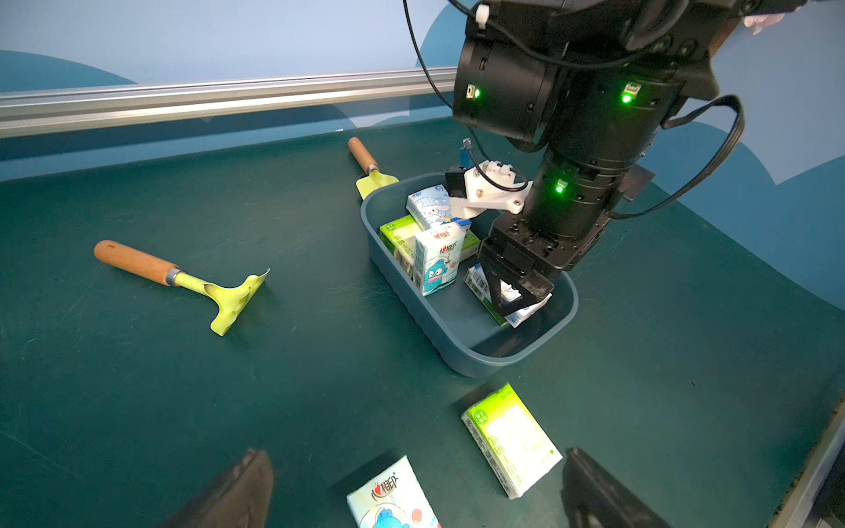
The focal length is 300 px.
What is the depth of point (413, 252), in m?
0.322
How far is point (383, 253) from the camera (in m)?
0.307
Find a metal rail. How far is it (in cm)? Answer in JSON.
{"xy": [71, 114], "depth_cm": 33.6}
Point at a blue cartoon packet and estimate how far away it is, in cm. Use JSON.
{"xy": [438, 244], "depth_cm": 30.0}
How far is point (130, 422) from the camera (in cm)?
23.9
